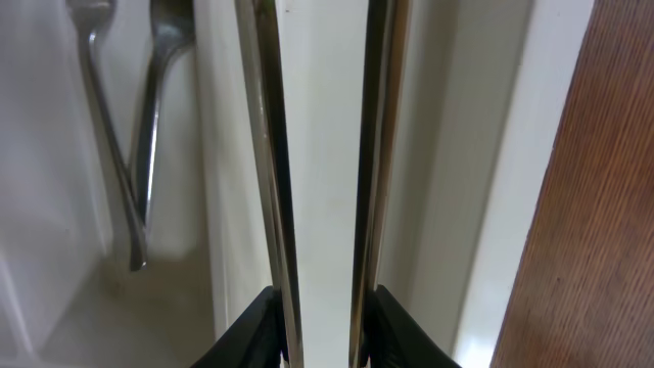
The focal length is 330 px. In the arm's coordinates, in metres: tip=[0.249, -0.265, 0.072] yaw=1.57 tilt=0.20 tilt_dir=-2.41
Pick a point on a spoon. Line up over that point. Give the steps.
Spoon: pixel (94, 25)
Going straight down, the gripper lands at: (347, 205)
Offset right in the picture ~ -0.118 m
Offset up in the picture ~ 0.084 m
Picture right, in the arm's axes = (cos(yaw), sin(yaw)) = (cos(1.57), sin(1.57)) = (0.001, 1.000)
Picture up, in the arm's axes = (-sin(yaw), cos(yaw)) = (-1.000, 0.001)
Move = offset right * picture right + offset up * picture up = -0.118 * (0.001, 1.000) + 0.084 * (-1.000, 0.001) = (-0.084, -0.118) m
New position = tip + move = (0.249, -0.265) + (-0.084, -0.118) = (0.165, -0.383) m
Distance to move = sqrt((-0.084)**2 + (-0.118)**2) = 0.145 m
Lined up already (within 0.02 m)? 0.145 >= 0.02, so no
